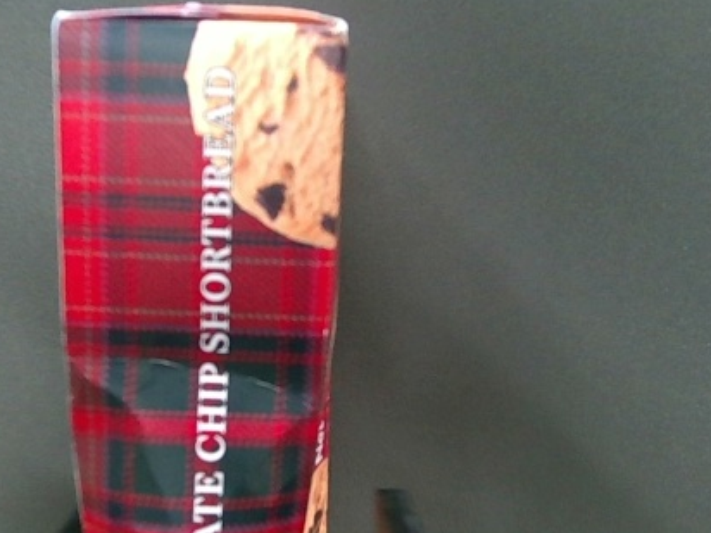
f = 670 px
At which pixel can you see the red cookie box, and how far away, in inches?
x=201, y=373, 3.8 in
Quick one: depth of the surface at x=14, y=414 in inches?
7.0 in
